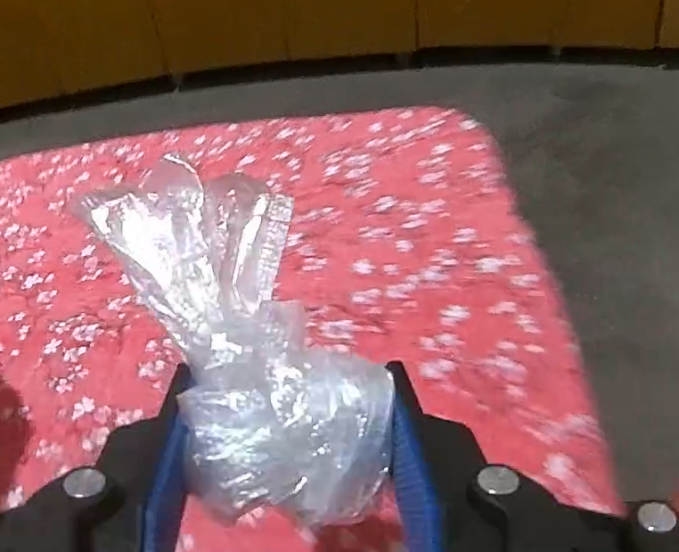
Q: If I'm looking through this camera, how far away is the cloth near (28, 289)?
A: 300mm
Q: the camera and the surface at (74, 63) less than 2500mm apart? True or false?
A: true
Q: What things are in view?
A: Plastic bundle, floral cloth, gripper fingers, grey surface, brownish panels
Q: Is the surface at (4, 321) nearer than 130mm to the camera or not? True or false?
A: false
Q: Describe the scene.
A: A gripper with black and blue fingers is around a bundle of crumpled plastic. Below it is a cloth with a floral pattern, lying on a dark grey surface. A brownish-yellow paneled edge runs along the top.
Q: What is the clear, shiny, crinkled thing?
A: Crumpled clear plastic
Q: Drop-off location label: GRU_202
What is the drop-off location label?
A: GRU_202
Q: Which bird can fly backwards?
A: The hummingbird
